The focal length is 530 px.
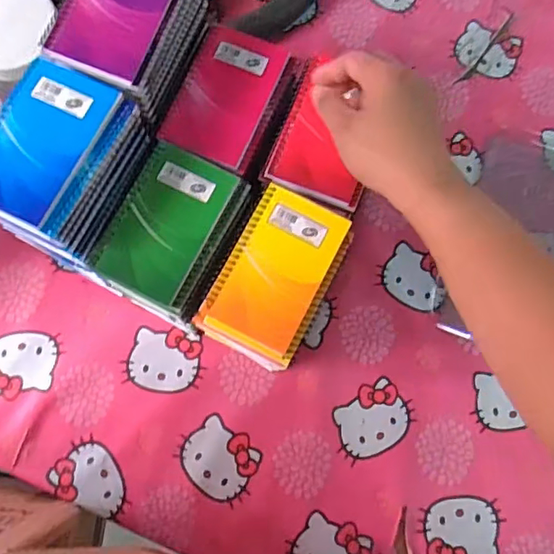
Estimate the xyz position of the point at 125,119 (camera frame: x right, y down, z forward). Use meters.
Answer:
(-0.126, -0.131, 0.440)

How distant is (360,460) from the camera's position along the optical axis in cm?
57.7

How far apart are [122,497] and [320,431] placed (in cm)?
22.2

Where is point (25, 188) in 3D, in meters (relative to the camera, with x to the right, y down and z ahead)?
(-0.200, -0.070, 0.419)

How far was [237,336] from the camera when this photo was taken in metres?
0.45

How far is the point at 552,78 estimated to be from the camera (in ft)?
2.19

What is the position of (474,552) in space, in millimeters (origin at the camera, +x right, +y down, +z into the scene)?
(209, 291, 559)

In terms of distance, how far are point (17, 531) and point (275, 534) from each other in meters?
0.25

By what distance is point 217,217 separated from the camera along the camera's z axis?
18.37 inches

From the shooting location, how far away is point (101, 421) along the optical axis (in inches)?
22.60

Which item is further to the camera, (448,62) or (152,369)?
(448,62)

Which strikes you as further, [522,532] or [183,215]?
[522,532]

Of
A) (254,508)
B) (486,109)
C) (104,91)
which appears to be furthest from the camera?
(486,109)

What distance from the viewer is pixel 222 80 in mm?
504

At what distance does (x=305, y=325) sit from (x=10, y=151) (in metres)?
0.28

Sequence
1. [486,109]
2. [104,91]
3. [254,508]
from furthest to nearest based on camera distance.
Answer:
[486,109], [254,508], [104,91]

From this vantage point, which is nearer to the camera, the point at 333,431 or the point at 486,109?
the point at 333,431

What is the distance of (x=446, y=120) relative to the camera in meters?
0.66

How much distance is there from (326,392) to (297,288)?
18.3 cm

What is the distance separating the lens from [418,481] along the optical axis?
1.883 feet

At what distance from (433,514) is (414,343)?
0.18m

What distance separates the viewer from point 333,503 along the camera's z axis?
0.57 meters

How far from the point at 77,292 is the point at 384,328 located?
0.35 m
